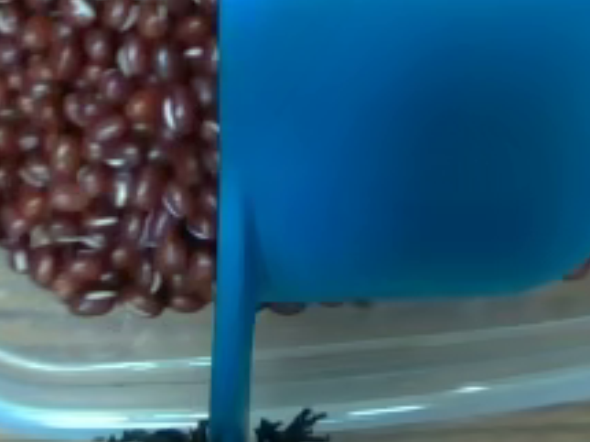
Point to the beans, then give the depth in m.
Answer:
[78,53], 0.162 m

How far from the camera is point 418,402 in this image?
8.22 inches

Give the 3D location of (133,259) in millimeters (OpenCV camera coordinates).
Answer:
(-31, 7, 170)

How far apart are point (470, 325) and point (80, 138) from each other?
9.8 centimetres

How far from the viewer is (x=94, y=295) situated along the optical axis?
0.174m

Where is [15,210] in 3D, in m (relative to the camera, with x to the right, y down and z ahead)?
(-0.054, -0.002, 0.168)

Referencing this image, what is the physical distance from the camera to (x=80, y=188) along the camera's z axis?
0.544 ft

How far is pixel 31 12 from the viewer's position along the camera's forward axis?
0.532 feet

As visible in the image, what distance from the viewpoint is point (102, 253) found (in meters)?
0.170

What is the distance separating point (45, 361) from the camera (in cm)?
20.9

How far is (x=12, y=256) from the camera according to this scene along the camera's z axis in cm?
17.3

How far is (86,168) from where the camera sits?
0.545 feet
